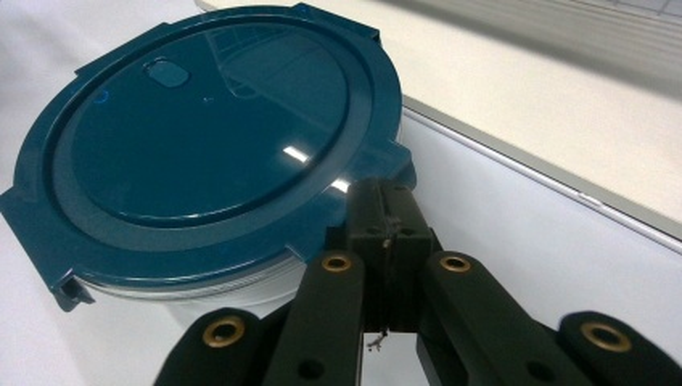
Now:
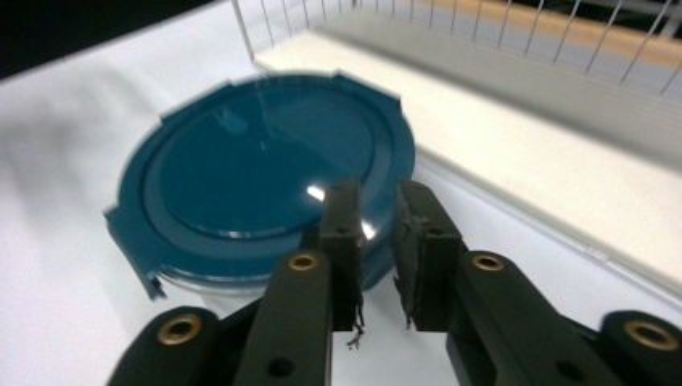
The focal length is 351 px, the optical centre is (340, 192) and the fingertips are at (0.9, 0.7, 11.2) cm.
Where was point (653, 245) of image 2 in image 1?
[654, 184]
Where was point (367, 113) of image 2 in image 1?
[339, 51]
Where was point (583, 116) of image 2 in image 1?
[575, 45]
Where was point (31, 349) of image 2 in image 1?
out of view
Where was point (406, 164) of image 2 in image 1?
[389, 116]
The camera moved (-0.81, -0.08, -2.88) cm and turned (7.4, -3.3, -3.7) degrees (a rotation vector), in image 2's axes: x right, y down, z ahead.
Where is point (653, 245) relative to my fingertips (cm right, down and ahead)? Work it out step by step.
Match in image 1: (654, 184)
Lens distortion: small
Corrected for the turn = (654, 184) rotated by (-7.4, 3.3, 3.7) degrees = (694, 253)
Parallax in x = 694 - 653 = 41 px
Pixels from centre = 694 - 340 = 354 px
Depth = (focal length · move right - pixels from centre · move ahead) / parallax = (351 · (-0.81) - 354 · (-2.88)) / 41 = (-284.31 - (-1019.52)) / 41 = 735.21 / 41 = 17.9 cm
Right of the camera ≈ 16.2 cm
Down from the camera ≈ 2.7 cm
Offset = (right, down, depth) - fingertips = (16.2, 2.7, 17.9) - (0.9, 0.7, 11.2) = (15.3, 2.0, 6.7) cm
Between the fingers? no
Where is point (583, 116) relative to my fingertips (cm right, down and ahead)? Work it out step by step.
Match in image 1: (575, 45)
Lens distortion: small
Corrected for the turn = (575, 45) rotated by (-7.4, 3.3, 3.7) degrees = (602, 107)
Parallax in x = 602 - 583 = 19 px
Pixels from centre = 602 - 340 = 262 px
Depth = (focal length · move right - pixels from centre · move ahead) / parallax = (351 · (-0.81) - 262 · (-2.88)) / 19 = (-284.31 - (-754.56)) / 19 = 470.25 / 19 = 24.8 cm
Right of the camera = (x - centre x) · depth / focal length = (583 - 340) · 24.8 / 351 = 17.2 cm
Down from the camera = (y - centre y) · depth / focal length = (116 - 192) · 24.8 / 351 = -5.4 cm
Offset = (right, down, depth) - fingertips = (17.2, -5.4, 24.8) - (0.9, 0.7, 11.2) = (16.3, -6.1, 13.6) cm
Between the fingers? no
